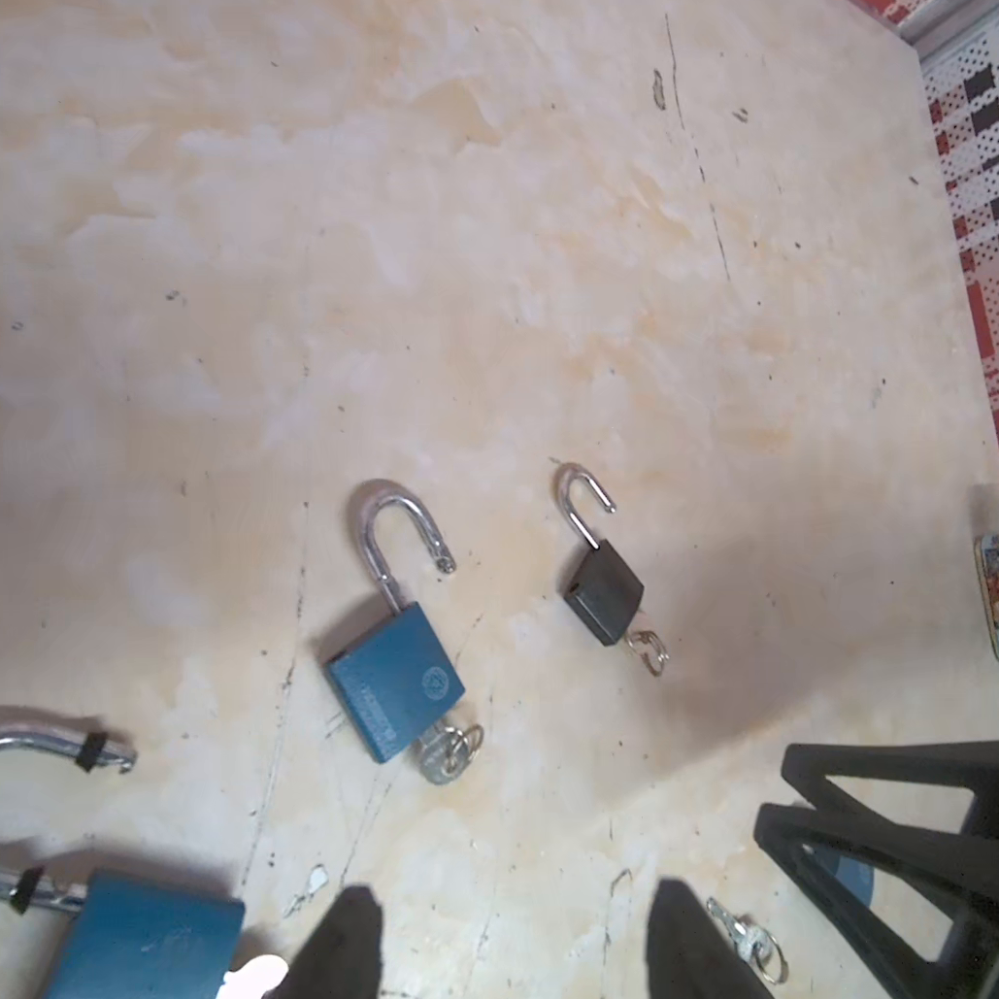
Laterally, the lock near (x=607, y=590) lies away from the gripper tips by 4.1 centimeters to the right.
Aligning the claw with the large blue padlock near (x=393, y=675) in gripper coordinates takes 3.6 centimeters to the left and 3.9 centimeters down.
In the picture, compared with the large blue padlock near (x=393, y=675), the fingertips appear lower.
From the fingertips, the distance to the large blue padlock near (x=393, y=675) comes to 12.2 centimeters.
